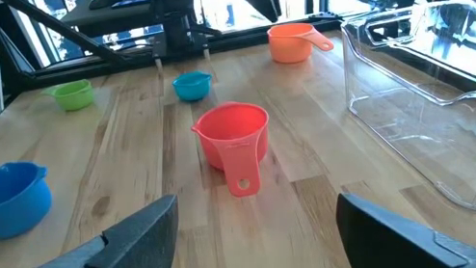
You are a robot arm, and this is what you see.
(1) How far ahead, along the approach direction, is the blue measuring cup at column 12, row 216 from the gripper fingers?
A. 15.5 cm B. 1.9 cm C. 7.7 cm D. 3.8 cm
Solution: A.
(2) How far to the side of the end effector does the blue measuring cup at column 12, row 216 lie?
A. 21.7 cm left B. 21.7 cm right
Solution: A.
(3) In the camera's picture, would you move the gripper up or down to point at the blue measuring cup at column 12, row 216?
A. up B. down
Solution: B.
